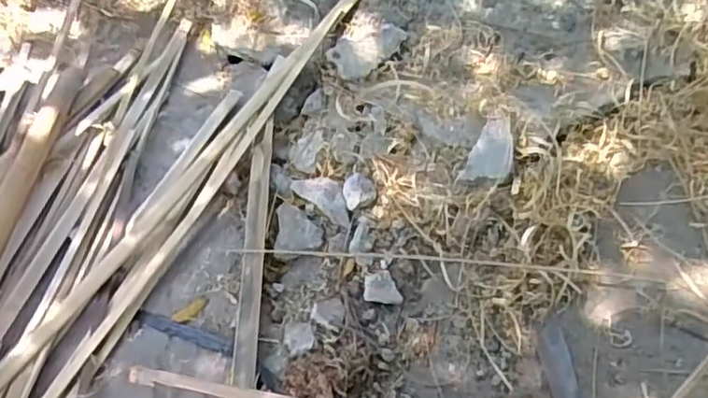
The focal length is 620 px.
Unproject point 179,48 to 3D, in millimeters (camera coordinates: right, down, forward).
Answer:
(-383, -332, 1370)

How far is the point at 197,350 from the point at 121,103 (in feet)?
1.874

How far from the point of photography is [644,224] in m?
1.011

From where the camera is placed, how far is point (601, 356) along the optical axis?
2.945ft

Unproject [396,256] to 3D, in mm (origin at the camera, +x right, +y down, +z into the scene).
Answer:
(67, 90, 979)

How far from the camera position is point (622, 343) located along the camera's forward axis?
0.907m

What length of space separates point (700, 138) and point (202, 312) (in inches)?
34.66

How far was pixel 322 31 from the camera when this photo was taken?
1198mm

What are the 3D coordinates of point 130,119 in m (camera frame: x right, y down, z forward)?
(-0.441, -0.158, 1.229)

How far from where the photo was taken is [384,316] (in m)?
0.932

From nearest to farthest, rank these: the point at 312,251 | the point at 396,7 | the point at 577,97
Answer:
the point at 312,251 < the point at 577,97 < the point at 396,7

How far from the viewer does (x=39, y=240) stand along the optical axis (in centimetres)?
106.5

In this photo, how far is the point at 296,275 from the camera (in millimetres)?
988

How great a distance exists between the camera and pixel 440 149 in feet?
3.494

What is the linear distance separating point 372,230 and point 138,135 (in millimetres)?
517

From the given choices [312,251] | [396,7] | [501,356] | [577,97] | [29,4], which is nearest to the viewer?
[501,356]

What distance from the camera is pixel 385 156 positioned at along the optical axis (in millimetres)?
1080

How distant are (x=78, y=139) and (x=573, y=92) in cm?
91.1

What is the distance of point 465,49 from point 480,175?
297 mm

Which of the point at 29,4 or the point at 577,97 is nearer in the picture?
the point at 577,97

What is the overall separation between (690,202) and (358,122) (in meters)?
0.565

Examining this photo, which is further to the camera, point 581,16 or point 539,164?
point 581,16

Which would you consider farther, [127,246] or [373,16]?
[373,16]
